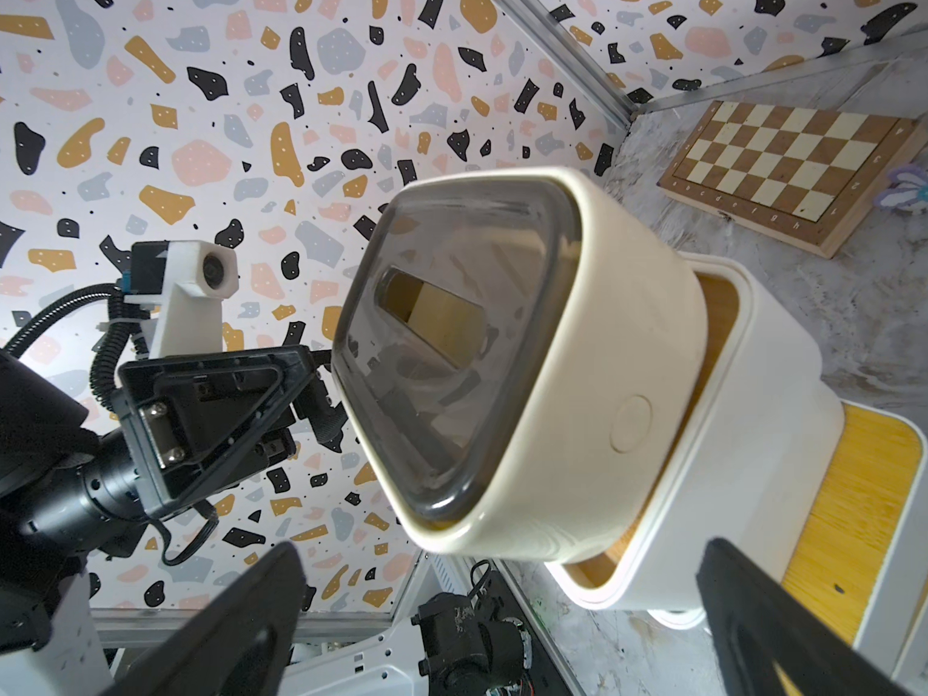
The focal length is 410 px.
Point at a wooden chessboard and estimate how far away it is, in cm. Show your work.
Location: (783, 168)
Edges: (764, 233), (812, 110)
Apparent size = √((812 − 764)² + (233 − 110)²) = 132 px
Physical size ≈ 13.2 cm
Distance from the camera = focal length × physical size ÷ apparent size = 410 × 13.2 ÷ 132 = 41.0 cm
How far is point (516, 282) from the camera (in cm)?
12.0
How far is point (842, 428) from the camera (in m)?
0.193
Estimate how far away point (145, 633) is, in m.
0.591
